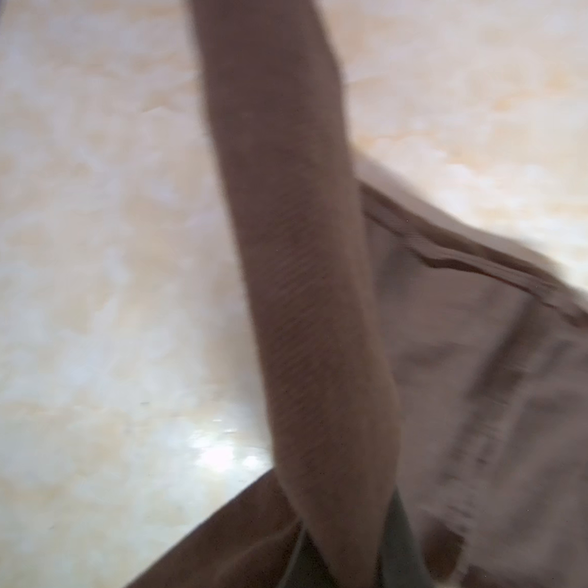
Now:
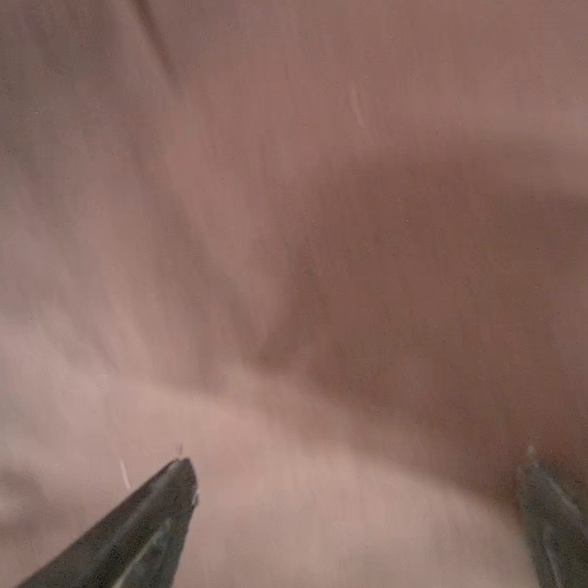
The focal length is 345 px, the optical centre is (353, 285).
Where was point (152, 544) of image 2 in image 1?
on the gripper
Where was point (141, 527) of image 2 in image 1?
on the gripper
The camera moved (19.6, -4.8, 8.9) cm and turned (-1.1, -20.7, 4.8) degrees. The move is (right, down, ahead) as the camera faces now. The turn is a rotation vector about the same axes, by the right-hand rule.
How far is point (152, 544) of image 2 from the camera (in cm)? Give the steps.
Match in image 1: it moves with the camera, so can't triangulate
Depth by eye ≈ 8.0 cm
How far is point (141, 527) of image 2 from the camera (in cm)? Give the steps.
Match in image 1: it moves with the camera, so can't triangulate
Depth by eye ≈ 7.4 cm
